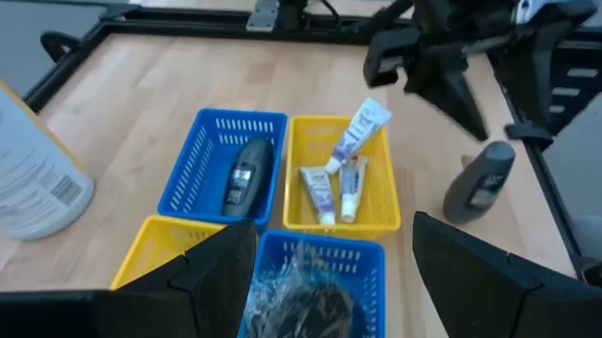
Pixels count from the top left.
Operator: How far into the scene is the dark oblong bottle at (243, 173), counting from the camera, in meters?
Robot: 0.35 meters, roughly.
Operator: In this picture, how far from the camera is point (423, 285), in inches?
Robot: Its depth is about 12 inches.
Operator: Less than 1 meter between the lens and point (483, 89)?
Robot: Yes.
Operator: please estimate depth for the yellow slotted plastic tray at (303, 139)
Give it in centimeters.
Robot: Maybe 40 centimeters.
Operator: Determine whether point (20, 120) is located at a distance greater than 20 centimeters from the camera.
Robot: Yes.
